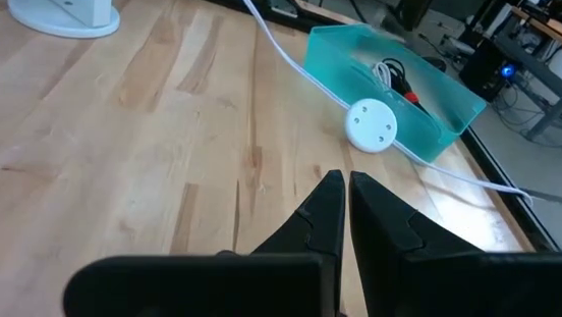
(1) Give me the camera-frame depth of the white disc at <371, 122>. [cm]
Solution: 41.8 centimeters
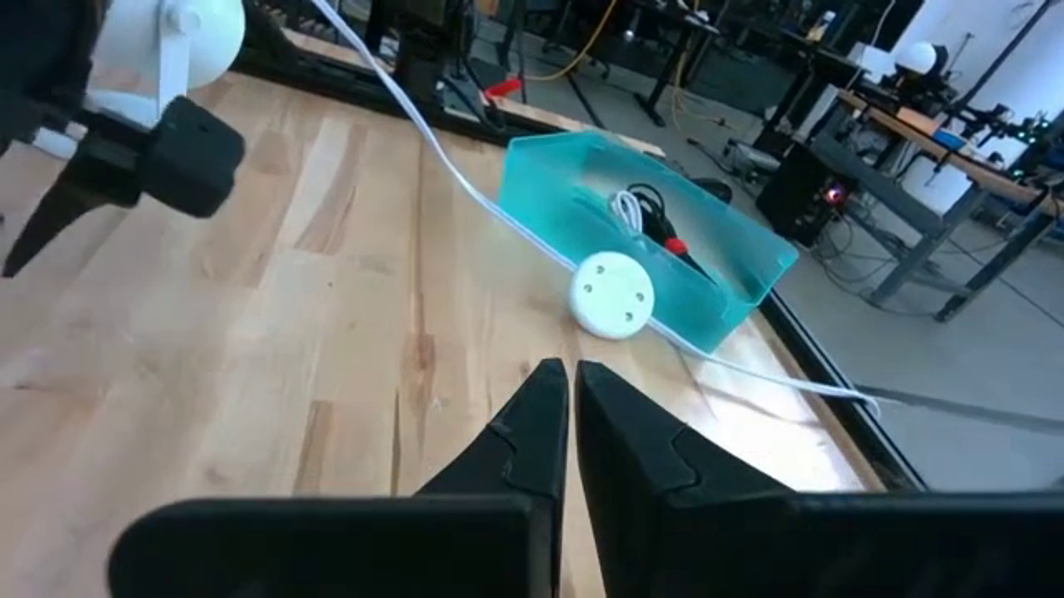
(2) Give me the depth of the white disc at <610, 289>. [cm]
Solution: 42.0 centimeters
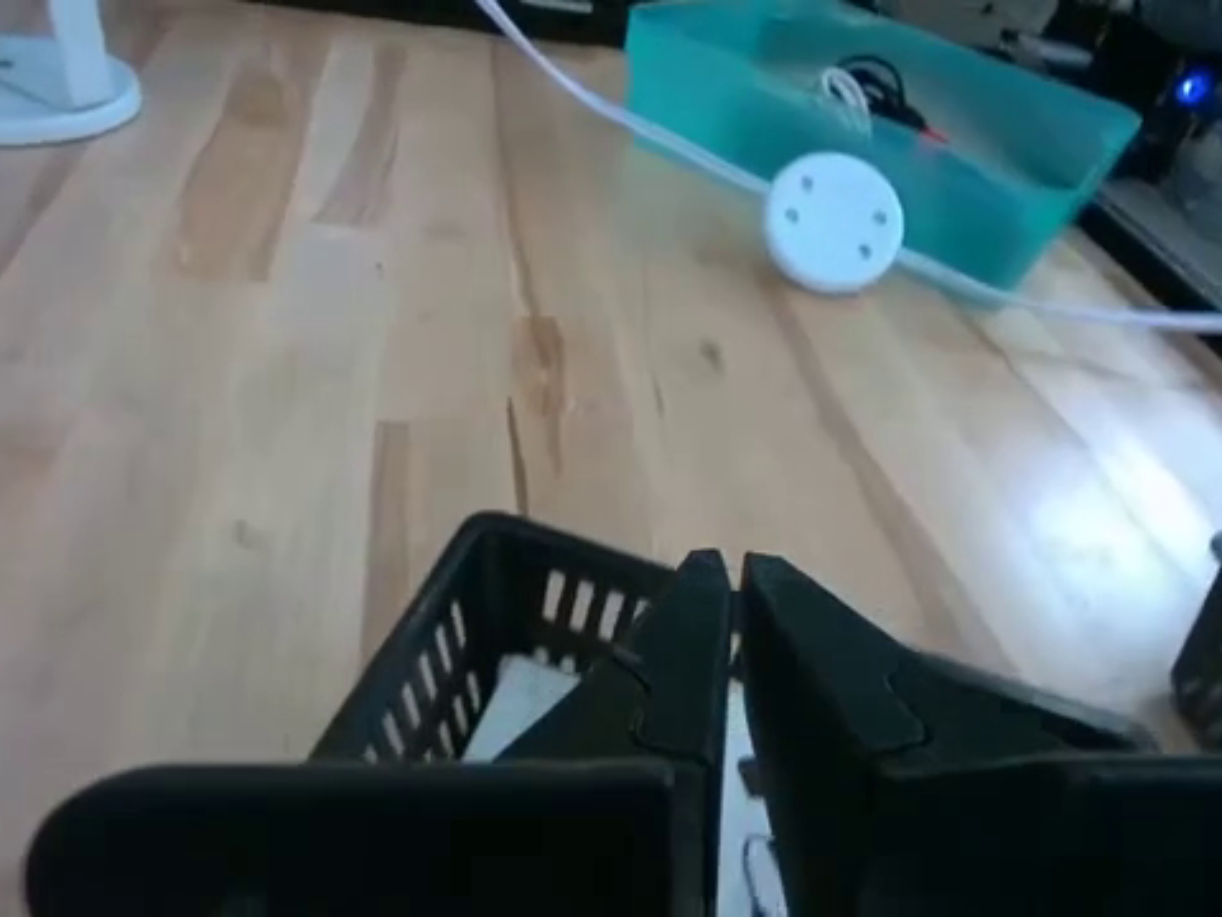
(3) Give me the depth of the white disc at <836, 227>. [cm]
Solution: 39.0 centimeters
